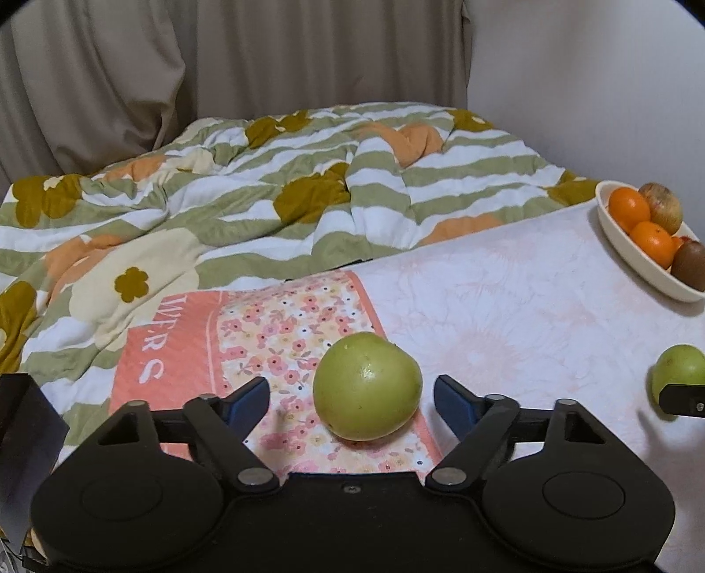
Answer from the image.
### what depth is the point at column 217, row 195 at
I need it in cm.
Approx. 63.6 cm.

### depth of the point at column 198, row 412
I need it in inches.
Approx. 3.6 in.

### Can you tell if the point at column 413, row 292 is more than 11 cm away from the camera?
Yes.

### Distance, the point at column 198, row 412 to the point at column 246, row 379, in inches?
Approx. 4.1 in.

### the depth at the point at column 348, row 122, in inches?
Approx. 33.9 in.

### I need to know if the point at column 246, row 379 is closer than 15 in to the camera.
Yes.

